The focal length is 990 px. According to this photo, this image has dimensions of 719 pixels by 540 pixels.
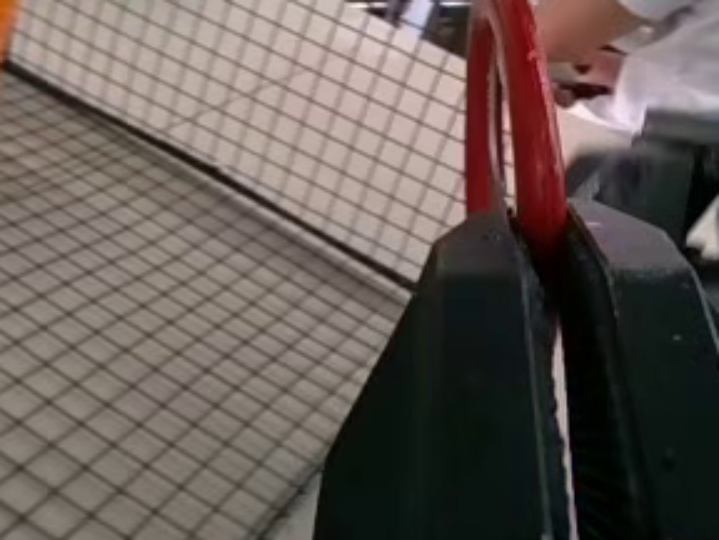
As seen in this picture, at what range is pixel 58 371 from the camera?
1.044 ft

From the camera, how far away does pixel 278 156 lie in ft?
1.67

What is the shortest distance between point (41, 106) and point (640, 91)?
86.7 cm

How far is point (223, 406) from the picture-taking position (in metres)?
0.33

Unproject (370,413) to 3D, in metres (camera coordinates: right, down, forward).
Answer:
(0.001, 0.010, 0.072)

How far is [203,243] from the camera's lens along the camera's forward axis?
413 mm

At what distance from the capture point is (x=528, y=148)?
92 mm

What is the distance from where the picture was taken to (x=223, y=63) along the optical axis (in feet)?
1.96

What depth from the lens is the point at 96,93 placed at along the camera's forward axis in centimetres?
50.0

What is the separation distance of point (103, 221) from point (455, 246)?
0.34 metres

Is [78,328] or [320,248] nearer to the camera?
[78,328]

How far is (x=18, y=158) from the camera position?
1.394 ft

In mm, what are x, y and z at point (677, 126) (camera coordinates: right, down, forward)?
(60, -27, 180)

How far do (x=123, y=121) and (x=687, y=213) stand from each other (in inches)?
13.90

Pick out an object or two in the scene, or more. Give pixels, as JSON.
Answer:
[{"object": "opener", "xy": [505, 116]}]
